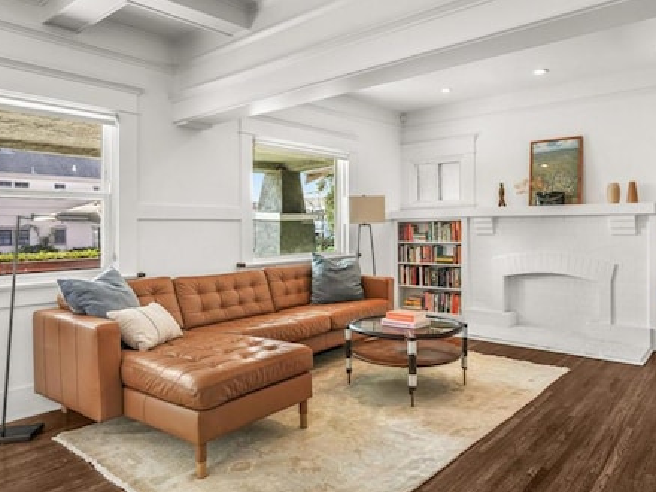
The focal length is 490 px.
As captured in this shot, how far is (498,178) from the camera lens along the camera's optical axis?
5683mm

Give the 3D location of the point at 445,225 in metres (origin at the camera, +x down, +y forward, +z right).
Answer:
(-0.26, 6.00, 1.46)

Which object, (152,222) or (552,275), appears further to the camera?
(552,275)

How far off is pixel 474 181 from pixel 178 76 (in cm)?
357

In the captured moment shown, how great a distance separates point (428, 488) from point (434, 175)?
4.59 m

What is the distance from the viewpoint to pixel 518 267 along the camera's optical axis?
17.7ft

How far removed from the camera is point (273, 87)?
338 centimetres

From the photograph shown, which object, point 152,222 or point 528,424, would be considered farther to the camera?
point 152,222

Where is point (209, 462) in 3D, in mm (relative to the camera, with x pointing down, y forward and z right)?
(1105, 2628, -599)

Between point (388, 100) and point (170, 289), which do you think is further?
point (388, 100)

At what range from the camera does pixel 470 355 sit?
4565 mm

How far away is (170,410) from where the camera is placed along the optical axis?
2.61 metres

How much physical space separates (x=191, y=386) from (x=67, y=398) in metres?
1.14

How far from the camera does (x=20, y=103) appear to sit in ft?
11.3

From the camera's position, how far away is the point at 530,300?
17.8ft

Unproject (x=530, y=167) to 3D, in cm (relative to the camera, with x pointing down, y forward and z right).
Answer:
(-89, 541, 230)

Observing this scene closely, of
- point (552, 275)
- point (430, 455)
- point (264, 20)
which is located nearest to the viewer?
point (430, 455)

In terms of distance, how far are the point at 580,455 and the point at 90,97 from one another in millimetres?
3971

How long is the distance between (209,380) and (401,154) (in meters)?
4.80

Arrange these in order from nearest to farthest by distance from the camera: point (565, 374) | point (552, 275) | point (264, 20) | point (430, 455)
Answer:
1. point (430, 455)
2. point (264, 20)
3. point (565, 374)
4. point (552, 275)

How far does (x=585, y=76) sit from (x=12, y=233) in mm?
5295

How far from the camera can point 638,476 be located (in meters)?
2.39

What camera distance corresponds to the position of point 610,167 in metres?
4.89
